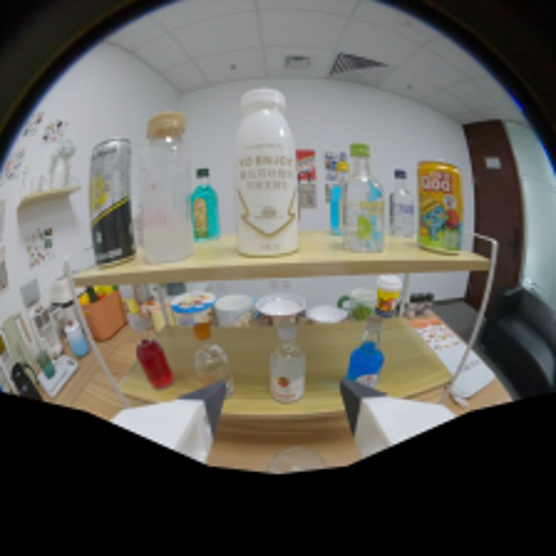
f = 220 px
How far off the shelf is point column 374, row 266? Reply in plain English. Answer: Measured up from the shelf, point column 374, row 266 is at 16.7 centimeters.
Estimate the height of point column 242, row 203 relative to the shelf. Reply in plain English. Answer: Relative to the shelf, the height of point column 242, row 203 is 21.4 centimeters.
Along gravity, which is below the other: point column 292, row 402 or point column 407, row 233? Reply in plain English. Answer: The one that's lower is point column 292, row 402.
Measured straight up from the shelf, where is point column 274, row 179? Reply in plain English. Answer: Measured up from the shelf, point column 274, row 179 is at 23.1 centimeters.
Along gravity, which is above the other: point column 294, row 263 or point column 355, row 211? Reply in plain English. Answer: Of point column 294, row 263 and point column 355, row 211, point column 355, row 211 is higher.
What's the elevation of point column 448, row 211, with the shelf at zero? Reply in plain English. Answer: Point column 448, row 211 is 21.4 centimeters above the shelf.
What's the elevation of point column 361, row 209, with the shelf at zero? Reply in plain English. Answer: Relative to the shelf, the height of point column 361, row 209 is 20.7 centimeters.
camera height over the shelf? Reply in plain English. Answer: The camera is 21.3 centimeters above the shelf.
